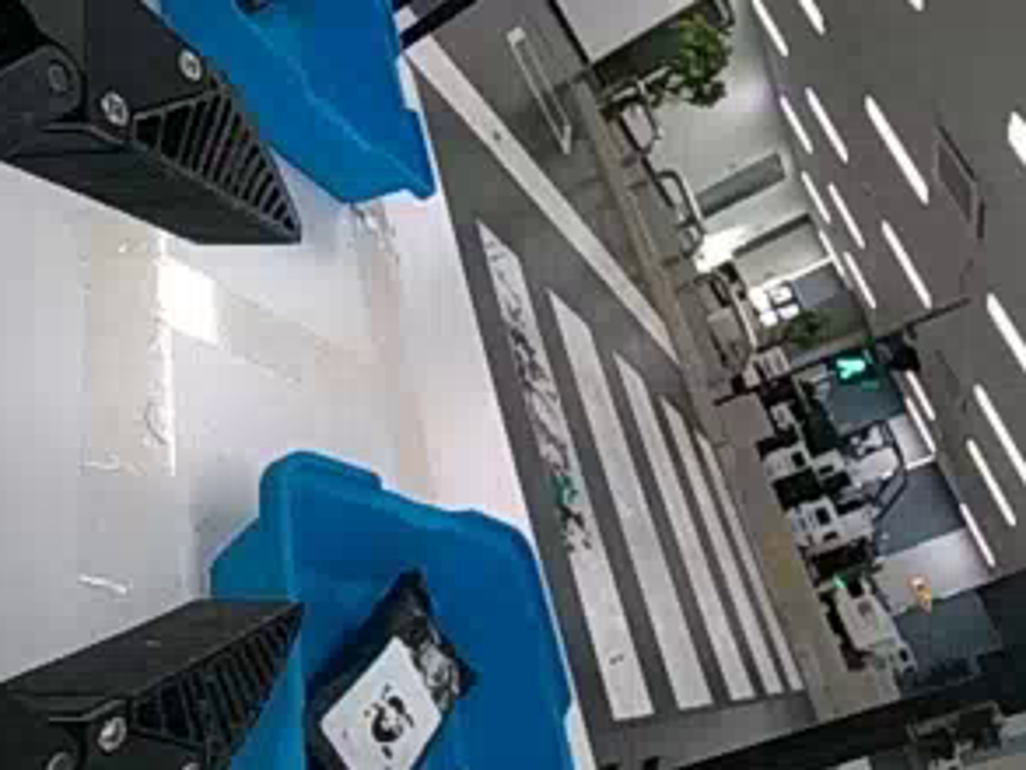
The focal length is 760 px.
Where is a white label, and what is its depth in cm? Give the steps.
Pixel: (379, 726)
Endpoints: (347, 769), (421, 686)
Size in pixels = √((421 − 347)² + (769 − 686)²) = 111 px
True size ≈ 5.8 cm
Distance = focal length × true size ÷ size in pixels = 760 × 5.8 ÷ 111 = 39.7 cm
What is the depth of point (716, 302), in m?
8.004
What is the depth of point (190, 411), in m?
0.402
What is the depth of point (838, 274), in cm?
772.3
